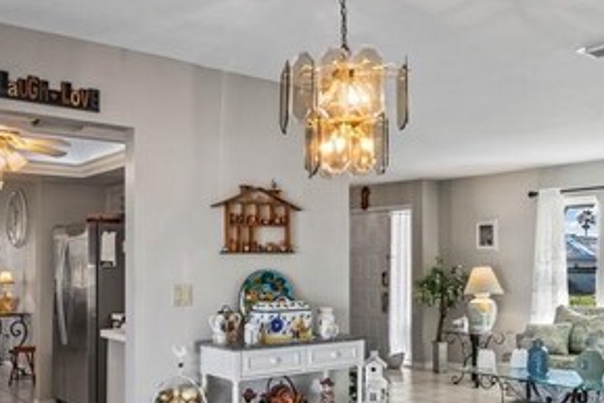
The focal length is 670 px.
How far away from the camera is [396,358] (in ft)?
29.0

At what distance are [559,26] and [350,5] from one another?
3.49ft

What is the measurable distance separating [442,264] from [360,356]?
4840 mm

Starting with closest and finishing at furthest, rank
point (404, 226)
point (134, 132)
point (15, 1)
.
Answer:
1. point (15, 1)
2. point (134, 132)
3. point (404, 226)

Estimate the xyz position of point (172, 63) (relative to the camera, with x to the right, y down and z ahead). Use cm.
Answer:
(-72, -76, 398)

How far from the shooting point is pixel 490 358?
19.6 feet

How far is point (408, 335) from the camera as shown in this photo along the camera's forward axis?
29.1 feet

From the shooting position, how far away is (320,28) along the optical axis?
3.46 meters

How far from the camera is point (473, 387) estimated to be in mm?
7280

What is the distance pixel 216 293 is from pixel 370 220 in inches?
223

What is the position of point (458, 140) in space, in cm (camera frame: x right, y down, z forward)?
(144, -54, 623)

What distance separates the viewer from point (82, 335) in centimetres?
594

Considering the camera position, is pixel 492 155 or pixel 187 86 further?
pixel 492 155

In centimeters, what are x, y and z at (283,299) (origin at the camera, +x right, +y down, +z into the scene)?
(-11, 61, 411)

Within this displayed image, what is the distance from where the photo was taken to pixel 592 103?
484 cm

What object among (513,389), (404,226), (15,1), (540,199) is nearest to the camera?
(15,1)

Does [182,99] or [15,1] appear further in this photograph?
[182,99]

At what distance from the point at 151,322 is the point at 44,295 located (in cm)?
336

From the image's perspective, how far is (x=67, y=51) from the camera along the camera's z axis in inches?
142

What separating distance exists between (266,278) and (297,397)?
0.75 meters

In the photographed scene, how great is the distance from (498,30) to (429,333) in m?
5.84

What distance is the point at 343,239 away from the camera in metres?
4.56

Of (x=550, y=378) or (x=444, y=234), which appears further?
(x=444, y=234)
